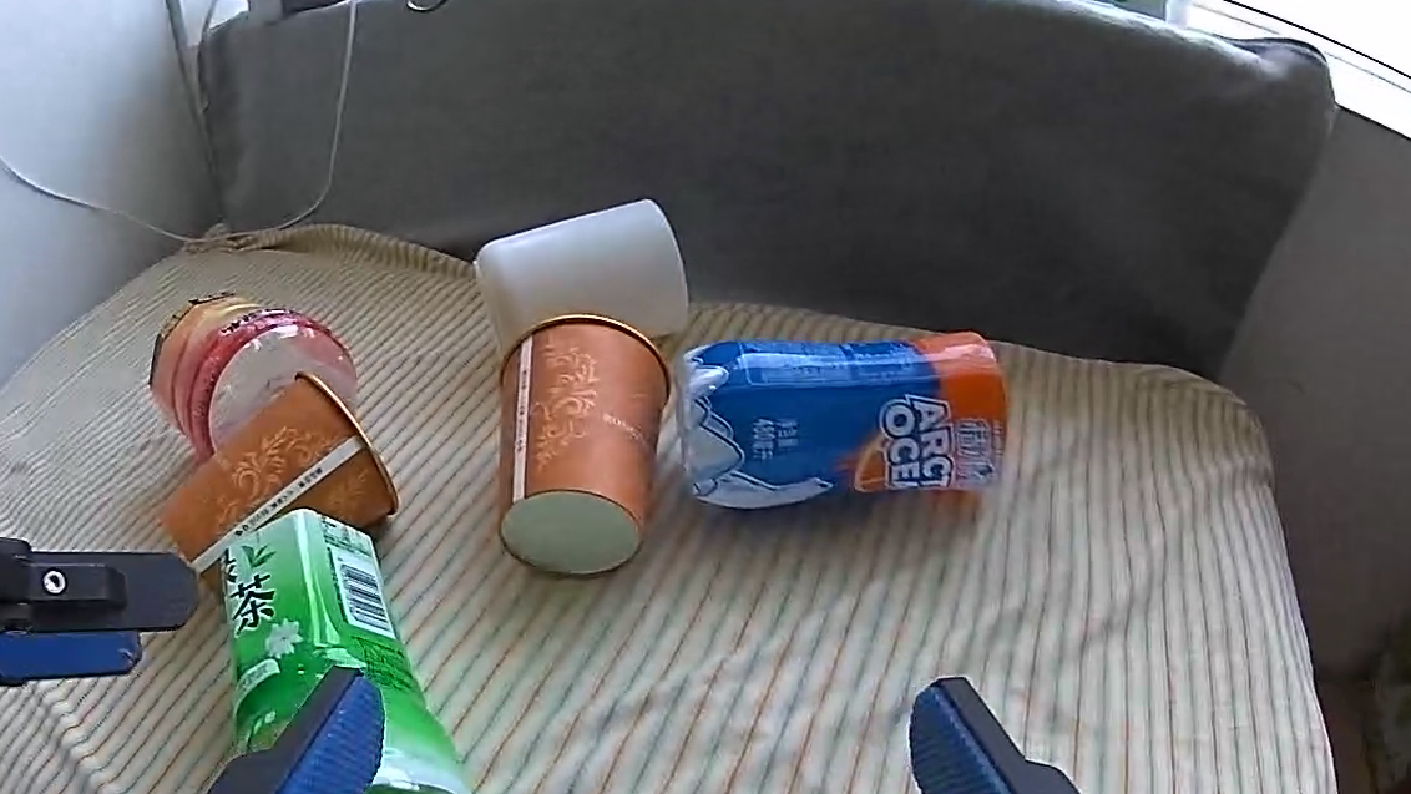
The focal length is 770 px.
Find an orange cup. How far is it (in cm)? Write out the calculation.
Position in the image: (583, 384)
Edge pixels: (582, 575), (586, 316)
Apparent span = √((586 - 582)² + (575 - 316)²) = 259 px
Physical span ≈ 10.1 cm
Depth = focal length · physical span / apparent span = 770 · 10.1 / 259 = 30.0 cm
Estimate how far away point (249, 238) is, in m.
0.596
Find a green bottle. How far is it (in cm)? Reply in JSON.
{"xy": [299, 586], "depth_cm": 21.3}
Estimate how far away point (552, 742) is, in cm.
23.2
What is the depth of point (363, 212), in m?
0.552
